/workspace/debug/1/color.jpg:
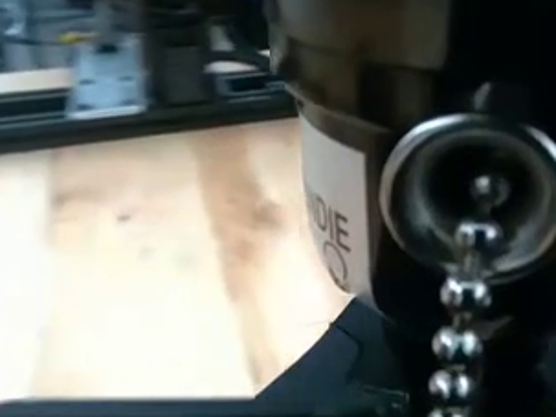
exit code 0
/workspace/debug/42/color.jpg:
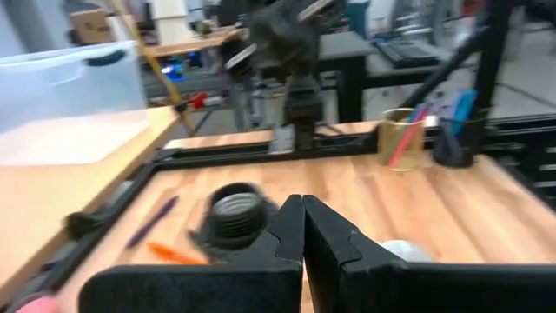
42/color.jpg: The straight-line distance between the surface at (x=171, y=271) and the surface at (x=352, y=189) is 0.498 meters.
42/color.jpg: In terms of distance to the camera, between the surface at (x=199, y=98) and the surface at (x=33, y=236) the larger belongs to the surface at (x=199, y=98).
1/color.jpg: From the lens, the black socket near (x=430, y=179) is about 0.057 meters away.
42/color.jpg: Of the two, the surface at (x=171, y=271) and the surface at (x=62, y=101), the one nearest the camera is the surface at (x=171, y=271).
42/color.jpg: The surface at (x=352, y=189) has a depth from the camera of 0.510 meters.
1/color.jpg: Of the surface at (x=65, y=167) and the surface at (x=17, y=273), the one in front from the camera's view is the surface at (x=17, y=273).
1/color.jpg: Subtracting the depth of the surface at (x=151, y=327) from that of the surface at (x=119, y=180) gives 0.091 meters.
